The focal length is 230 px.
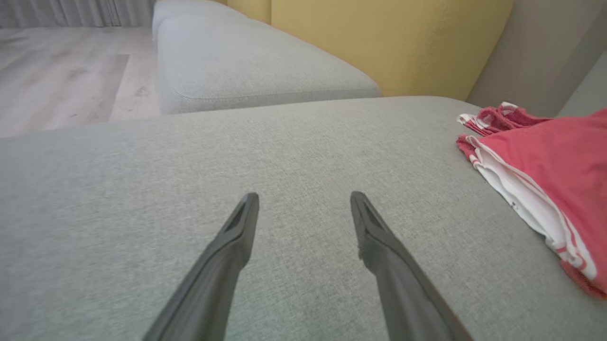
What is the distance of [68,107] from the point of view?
1.010 metres

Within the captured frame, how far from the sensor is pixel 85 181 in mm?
176

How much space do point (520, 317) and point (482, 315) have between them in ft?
0.096

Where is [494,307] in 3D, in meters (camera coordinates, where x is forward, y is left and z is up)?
(0.141, -0.121, -0.081)

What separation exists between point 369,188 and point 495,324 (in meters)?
0.121

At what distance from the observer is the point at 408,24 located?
594 millimetres

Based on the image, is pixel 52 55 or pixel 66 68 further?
pixel 52 55

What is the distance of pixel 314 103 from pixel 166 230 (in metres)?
0.295

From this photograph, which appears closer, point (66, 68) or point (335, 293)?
point (335, 293)

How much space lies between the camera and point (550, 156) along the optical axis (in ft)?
0.700

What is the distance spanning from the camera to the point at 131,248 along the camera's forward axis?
137 millimetres

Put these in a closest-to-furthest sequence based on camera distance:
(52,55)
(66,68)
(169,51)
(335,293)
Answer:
1. (335,293)
2. (169,51)
3. (66,68)
4. (52,55)

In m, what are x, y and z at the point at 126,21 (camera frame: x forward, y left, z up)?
(2.556, 2.043, 1.845)

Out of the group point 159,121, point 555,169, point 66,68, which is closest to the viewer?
point 555,169

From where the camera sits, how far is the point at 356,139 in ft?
0.884

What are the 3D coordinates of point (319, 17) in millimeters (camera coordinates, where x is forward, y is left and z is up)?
(922, -66, 660)

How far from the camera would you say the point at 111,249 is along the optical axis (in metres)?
0.135

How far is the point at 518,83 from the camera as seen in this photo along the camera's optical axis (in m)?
0.649

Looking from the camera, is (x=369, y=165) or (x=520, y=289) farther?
(x=369, y=165)

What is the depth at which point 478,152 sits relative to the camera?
25.2cm

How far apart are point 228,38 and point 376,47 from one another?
45.7 centimetres

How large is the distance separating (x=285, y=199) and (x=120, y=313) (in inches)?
4.59

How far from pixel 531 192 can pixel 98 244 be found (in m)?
0.345
